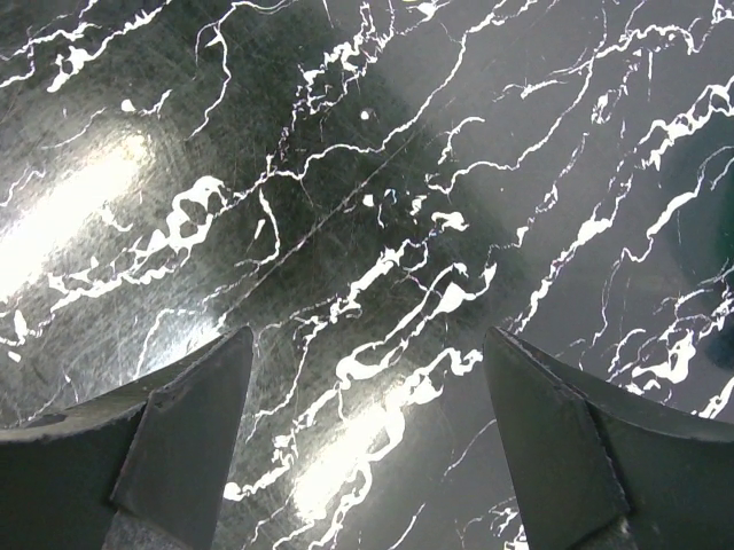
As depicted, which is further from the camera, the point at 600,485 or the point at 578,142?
the point at 578,142

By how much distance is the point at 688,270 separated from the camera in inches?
12.79

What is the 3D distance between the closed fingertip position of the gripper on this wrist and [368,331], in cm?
12.4

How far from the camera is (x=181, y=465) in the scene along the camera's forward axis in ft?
0.31

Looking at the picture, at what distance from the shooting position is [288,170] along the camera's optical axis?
25.3 centimetres

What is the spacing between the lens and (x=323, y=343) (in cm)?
26.7

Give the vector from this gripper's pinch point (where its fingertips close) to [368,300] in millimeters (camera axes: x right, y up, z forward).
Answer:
(0, 7, 122)

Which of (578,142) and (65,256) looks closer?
(65,256)

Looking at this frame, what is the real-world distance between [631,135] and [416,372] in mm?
217

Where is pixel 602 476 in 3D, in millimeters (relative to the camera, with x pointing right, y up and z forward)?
(39, -33, 74)

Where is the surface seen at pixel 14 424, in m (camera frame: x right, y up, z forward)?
(-0.188, -0.076, 0.233)

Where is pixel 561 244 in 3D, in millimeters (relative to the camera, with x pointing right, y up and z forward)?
(126, 24, 298)

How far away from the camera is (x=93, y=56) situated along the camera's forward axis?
0.742ft

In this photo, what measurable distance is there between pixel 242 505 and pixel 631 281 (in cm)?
29.6

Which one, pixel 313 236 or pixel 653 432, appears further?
pixel 313 236

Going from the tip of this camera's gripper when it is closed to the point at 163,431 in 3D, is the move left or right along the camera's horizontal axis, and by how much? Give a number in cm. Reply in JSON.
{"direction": "left", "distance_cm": 3.9}

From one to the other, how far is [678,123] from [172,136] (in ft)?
1.09

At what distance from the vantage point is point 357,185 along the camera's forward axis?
263 mm

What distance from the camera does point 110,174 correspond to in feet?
0.76

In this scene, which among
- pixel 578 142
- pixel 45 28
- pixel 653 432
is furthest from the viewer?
pixel 578 142

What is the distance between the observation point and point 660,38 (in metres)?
0.30

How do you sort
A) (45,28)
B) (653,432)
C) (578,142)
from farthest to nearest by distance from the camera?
(578,142) > (45,28) > (653,432)

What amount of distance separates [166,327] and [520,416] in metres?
0.20

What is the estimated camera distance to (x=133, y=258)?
23.9 centimetres

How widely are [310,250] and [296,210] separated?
0.02 meters

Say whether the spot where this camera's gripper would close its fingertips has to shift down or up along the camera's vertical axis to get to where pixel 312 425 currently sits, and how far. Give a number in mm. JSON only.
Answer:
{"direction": "down", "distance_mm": 68}

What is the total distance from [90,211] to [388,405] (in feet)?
0.66
